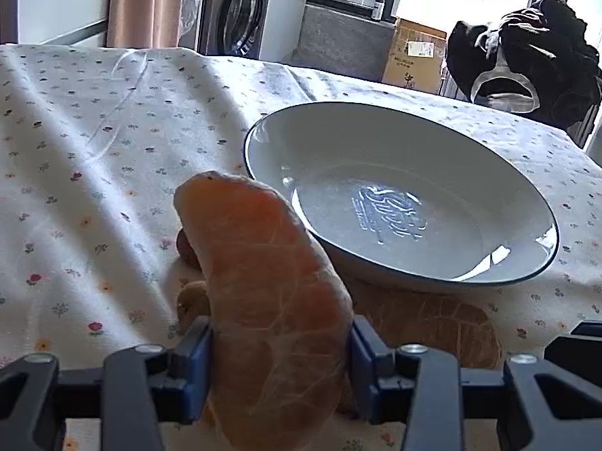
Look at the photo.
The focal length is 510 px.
**Question:** The peeled segment at pixel (279,301) — how wide is it in reality? Measure in mm. Return JSON.
**Answer:** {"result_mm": 38}

**Question:** Given the white plate and the peeled segment at pixel (279,301), return the one closer to the camera. Return JSON.
**Answer:** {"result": "peeled segment"}

**Question:** distance the white plate at pixel (407,203) and the peeled segment at pixel (279,301)
Measure in mm. Return JSON.
**Answer:** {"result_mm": 226}

